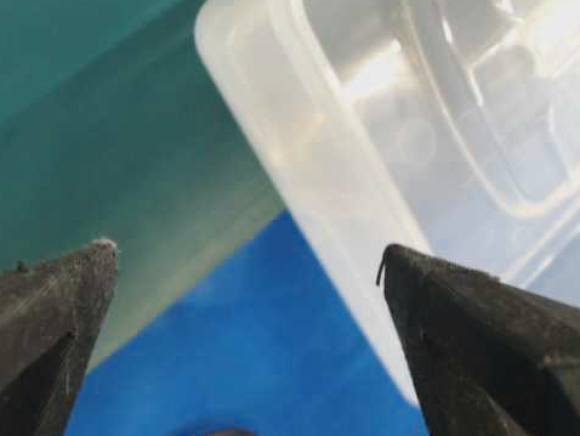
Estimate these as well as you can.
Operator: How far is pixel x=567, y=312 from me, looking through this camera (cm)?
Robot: 11.7 cm.
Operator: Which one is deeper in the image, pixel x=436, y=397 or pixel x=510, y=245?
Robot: Pixel x=510, y=245.
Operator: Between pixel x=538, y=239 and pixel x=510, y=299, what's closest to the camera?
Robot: Pixel x=510, y=299.
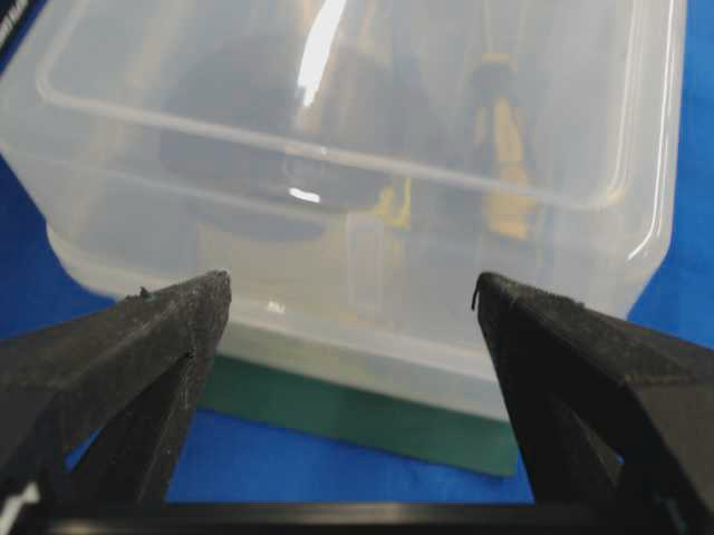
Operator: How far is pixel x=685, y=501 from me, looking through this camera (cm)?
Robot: 8.5 cm.
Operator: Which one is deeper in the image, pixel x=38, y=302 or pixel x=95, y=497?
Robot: Pixel x=38, y=302.
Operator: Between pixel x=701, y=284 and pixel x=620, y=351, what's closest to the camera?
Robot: Pixel x=620, y=351.
